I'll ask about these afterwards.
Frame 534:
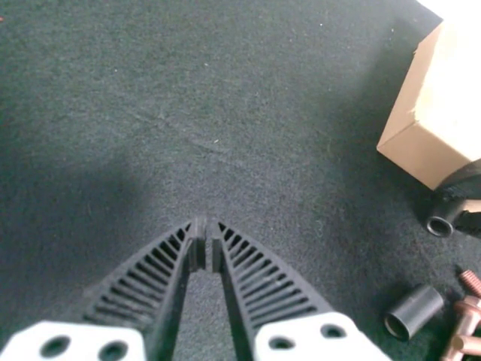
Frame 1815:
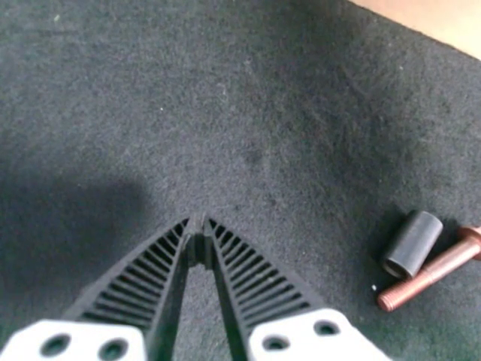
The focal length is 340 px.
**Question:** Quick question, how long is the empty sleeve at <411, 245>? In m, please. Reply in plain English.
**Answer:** 0.036 meters end to end.

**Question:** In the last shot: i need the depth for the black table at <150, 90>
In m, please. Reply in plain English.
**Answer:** About 0.157 meters.

